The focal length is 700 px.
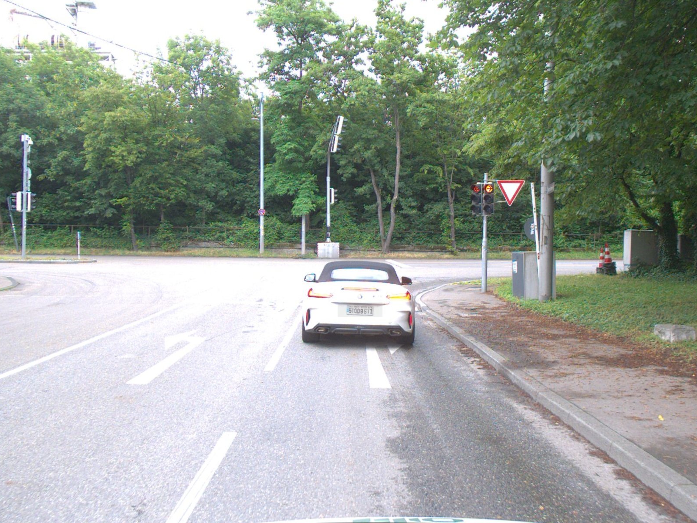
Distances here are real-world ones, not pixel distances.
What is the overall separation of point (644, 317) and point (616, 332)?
1.66 metres

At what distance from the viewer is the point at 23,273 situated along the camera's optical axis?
28.7 m

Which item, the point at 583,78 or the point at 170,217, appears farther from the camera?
the point at 170,217

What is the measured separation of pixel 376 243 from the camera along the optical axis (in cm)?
4737

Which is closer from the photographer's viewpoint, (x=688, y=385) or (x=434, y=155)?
(x=688, y=385)

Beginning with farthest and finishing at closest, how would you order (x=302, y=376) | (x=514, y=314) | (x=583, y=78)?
(x=514, y=314), (x=583, y=78), (x=302, y=376)

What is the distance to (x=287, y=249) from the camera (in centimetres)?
4706

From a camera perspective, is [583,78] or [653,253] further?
[653,253]

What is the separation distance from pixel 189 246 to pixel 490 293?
99.2ft

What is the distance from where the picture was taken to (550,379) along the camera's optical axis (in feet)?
25.6

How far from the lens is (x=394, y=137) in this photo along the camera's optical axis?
46.2 metres

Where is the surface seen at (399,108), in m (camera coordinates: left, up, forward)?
(-3.24, 9.18, 44.26)

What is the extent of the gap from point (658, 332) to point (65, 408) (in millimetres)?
8417

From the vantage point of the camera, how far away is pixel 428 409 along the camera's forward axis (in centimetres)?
682

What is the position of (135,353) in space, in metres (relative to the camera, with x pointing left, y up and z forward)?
(3.00, -1.23, 10.03)

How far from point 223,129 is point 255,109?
603 centimetres

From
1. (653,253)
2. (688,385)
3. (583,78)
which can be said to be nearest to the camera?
(688,385)

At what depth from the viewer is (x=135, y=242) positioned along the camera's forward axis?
45.8 meters

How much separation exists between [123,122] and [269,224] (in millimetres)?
11105

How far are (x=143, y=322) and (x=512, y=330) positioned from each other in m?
6.93

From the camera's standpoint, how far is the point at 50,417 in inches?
253

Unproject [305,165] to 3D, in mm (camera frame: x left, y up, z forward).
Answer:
(2925, 6188, 47921)

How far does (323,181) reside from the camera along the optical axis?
5108cm
